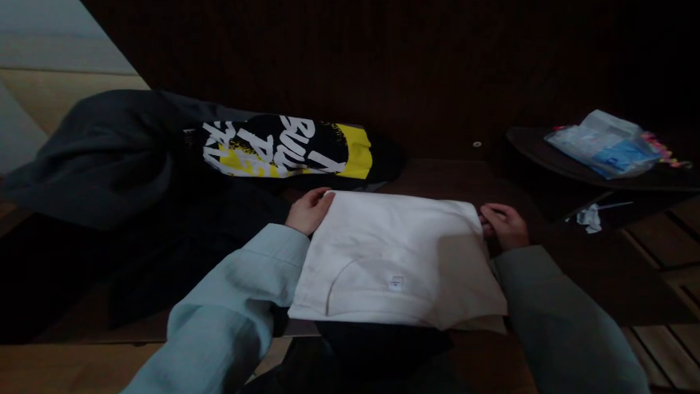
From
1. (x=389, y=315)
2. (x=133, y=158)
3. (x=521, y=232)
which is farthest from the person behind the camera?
(x=133, y=158)

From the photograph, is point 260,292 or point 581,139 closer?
point 260,292

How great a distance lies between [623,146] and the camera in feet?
1.097

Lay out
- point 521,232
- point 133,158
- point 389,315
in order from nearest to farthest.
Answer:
1. point 389,315
2. point 521,232
3. point 133,158

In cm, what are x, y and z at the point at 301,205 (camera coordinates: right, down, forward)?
(-7.1, 1.6, 39.7)

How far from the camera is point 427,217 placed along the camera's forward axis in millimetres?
403

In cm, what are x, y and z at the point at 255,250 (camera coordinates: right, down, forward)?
(-11.6, 8.9, 34.4)

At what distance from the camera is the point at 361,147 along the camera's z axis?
0.449 meters

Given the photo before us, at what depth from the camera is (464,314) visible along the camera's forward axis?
296 mm

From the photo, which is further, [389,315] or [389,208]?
[389,208]

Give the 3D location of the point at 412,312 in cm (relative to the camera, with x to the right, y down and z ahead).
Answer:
(7.9, 18.7, 30.5)

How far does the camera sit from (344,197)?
1.426ft

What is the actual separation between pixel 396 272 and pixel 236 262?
202 millimetres

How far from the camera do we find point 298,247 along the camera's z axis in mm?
354

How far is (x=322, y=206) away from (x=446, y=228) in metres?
0.203

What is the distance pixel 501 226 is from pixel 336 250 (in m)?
0.256

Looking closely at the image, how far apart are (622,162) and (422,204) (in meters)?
0.328

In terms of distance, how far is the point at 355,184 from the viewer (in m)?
0.495

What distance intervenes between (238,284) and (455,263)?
27.3 centimetres

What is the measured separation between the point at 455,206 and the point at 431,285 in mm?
179

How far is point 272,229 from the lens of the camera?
0.367m

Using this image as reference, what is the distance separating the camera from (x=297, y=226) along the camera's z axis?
1.230ft

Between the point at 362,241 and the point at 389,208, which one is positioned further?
the point at 389,208
